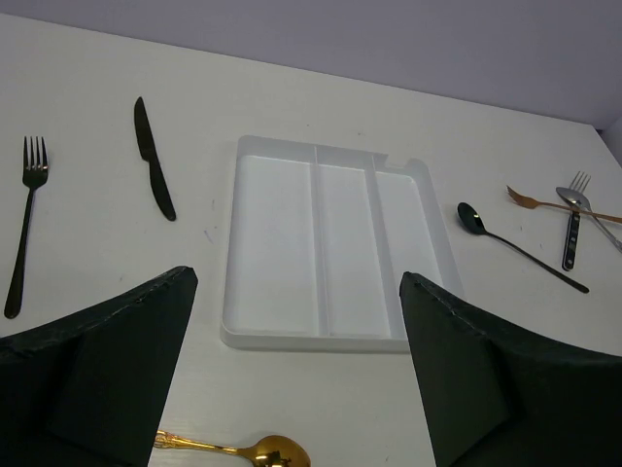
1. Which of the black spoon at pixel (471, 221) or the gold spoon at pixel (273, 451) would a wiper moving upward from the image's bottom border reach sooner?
the gold spoon
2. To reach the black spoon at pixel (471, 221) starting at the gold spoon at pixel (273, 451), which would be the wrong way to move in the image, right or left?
left
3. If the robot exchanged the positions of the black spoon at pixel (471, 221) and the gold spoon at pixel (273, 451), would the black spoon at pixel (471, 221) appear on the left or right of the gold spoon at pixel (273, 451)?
left
